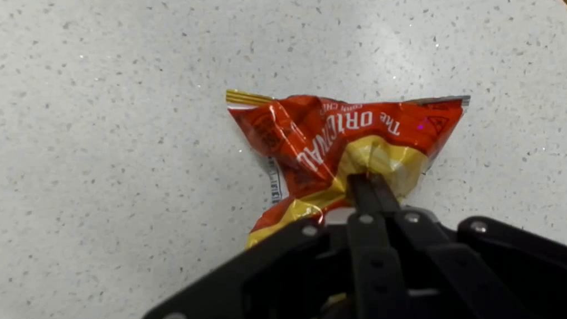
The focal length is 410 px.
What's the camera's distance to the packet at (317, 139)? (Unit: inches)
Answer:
6.9 inches
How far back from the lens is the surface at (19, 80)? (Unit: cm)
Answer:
23.1 centimetres
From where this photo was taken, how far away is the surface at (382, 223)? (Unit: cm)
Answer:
12.0 centimetres
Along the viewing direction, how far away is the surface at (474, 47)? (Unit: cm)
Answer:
23.6 centimetres
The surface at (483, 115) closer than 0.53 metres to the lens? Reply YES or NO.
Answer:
YES
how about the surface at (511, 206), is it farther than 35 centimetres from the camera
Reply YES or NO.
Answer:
NO
